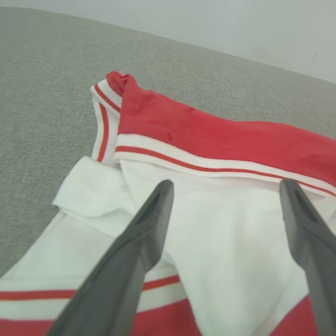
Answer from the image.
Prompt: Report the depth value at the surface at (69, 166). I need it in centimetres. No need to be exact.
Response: 19

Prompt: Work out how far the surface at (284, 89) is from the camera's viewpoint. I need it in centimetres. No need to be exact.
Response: 33

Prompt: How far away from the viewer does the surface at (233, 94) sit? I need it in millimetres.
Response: 291

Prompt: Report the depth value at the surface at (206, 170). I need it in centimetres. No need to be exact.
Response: 19

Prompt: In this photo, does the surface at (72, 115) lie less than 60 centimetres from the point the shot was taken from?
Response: yep

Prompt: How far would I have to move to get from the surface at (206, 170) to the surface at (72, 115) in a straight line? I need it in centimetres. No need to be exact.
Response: 12

